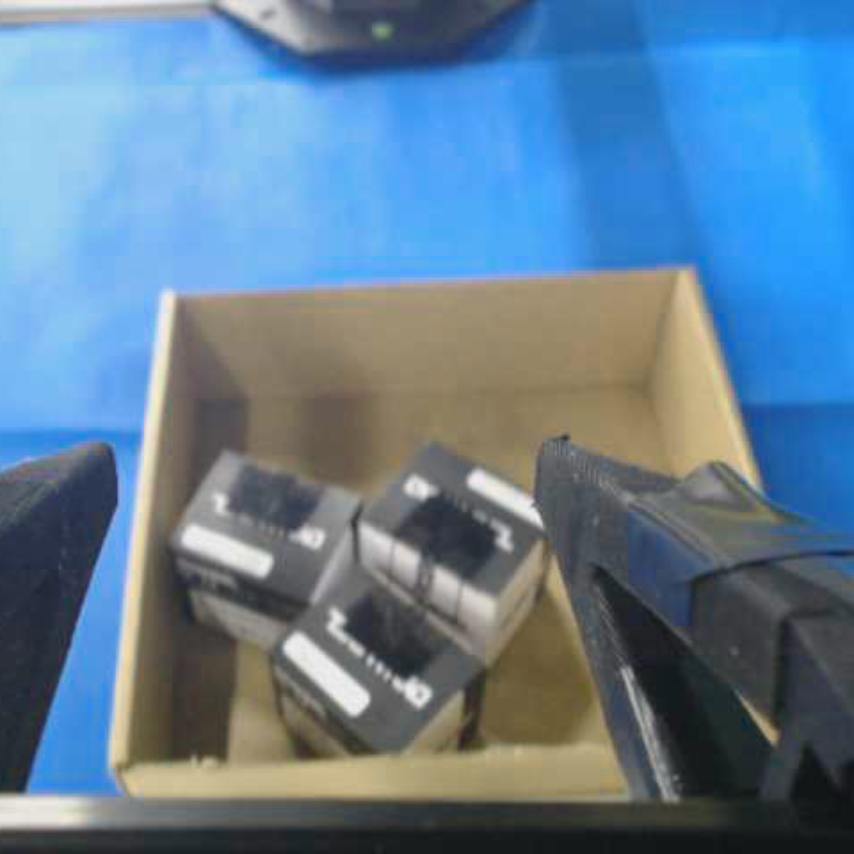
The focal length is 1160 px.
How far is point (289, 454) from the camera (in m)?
0.509
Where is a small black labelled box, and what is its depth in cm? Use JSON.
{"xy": [262, 538], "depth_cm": 41.9}
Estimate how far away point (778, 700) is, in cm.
9.2
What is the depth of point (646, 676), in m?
0.136
